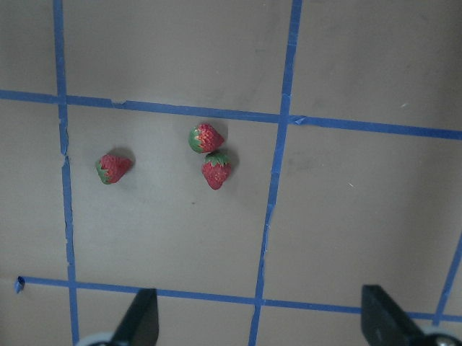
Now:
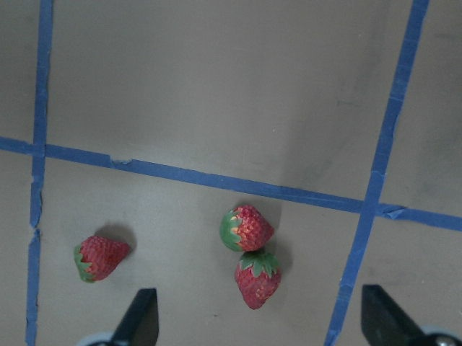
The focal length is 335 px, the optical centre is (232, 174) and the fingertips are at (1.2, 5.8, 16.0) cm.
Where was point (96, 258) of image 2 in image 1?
[110, 166]
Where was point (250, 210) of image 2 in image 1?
[206, 125]
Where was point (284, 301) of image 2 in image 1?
[237, 188]
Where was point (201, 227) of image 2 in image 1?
[177, 143]
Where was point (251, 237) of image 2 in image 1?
[207, 141]
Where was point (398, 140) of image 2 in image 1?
[296, 72]
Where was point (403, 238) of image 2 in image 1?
[307, 137]
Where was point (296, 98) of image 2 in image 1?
[228, 49]
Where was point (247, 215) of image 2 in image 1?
[204, 127]
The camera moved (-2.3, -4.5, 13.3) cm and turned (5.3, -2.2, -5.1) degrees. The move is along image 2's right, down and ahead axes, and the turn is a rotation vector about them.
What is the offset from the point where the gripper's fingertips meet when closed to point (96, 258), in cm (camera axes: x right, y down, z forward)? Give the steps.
Same point in image 1: (110, 166)
Lens distortion: small
Corrected for the turn = (110, 166) rotated by (-5.3, 2.2, 5.1) degrees = (124, 187)
Shift in y = 187 − 258 = -71 px
Pixels from centre = 187 − 174 = 13 px
Depth = (focal length × move down − pixels from centre × move ahead) / shift = (335 × (-4.5) − 13 × 13.3) / (-71) = (-1507.5 − 172.9) / (-71) = -1680.4 / (-71) = 23.7 cm
Right of the camera = (x − centre x) × depth / focal length = (96 − 232) × 23.7 / 335 = -9.6 cm
Down from the camera = (y − centre y) × depth / focal length = (258 − 174) × 23.7 / 335 = 5.9 cm
From the fingertips = (right, down, depth) − fingertips = (-9.6, 5.9, 23.7) − (1.2, 5.8, 16.0) = (-10.8, 0.1, 7.7) cm
If I closed now, would that point be between the fingertips? no
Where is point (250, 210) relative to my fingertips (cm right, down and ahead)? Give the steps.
Same point in image 1: (206, 125)
Lens distortion: small
Corrected for the turn = (206, 125) rotated by (-5.3, 2.2, 5.1) degrees = (222, 155)
Shift in y = 155 − 210 = -55 px
Pixels from centre = 155 − 174 = -19 px
Depth = (focal length × move down − pixels from centre × move ahead) / shift = (335 × (-4.5) − (-19) × 13.3) / (-55) = (-1507.5 − (-252.7)) / (-55) = -1254.8 / (-55) = 22.8 cm
Right of the camera = (x − centre x) × depth / focal length = (250 − 232) × 22.8 / 335 = 1.2 cm
Down from the camera = (y − centre y) × depth / focal length = (210 − 174) × 22.8 / 335 = 2.5 cm
From the fingertips = (right, down, depth) − fingertips = (1.2, 2.5, 22.8) − (1.2, 5.8, 16.0) = (0.0, -3.3, 6.8) cm
If I closed now, would that point be between the fingertips? no
